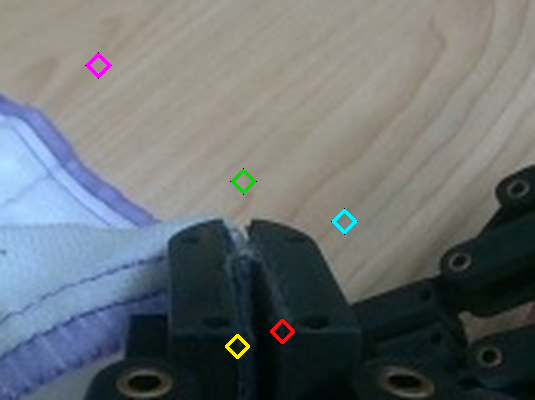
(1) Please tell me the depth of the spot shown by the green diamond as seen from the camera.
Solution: Depth: 22.8 cm.
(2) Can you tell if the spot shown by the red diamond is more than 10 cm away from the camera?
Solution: No.
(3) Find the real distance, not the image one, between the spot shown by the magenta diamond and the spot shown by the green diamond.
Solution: Close to 7.5 cm.
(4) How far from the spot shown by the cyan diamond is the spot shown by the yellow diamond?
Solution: Around 15.0 cm, point to point.
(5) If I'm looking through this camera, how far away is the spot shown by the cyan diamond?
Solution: Maybe 22.5 cm.
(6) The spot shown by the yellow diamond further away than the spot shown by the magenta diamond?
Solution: No.
